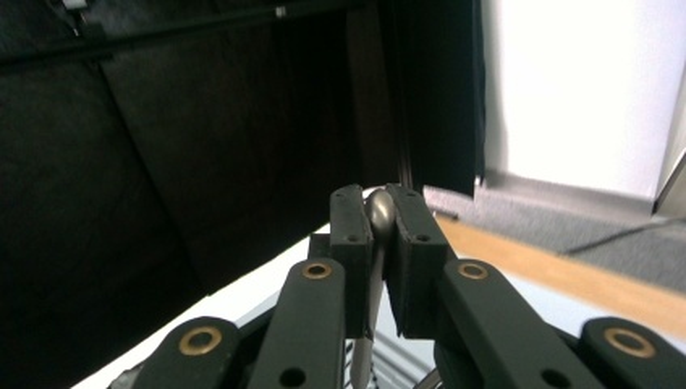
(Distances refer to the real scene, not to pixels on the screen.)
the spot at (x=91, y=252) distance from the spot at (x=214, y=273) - 1.4 feet
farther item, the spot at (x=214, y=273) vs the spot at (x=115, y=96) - the spot at (x=214, y=273)
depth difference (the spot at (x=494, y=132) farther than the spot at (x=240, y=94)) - 2.2 feet
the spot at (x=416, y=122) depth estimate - 5.2 feet
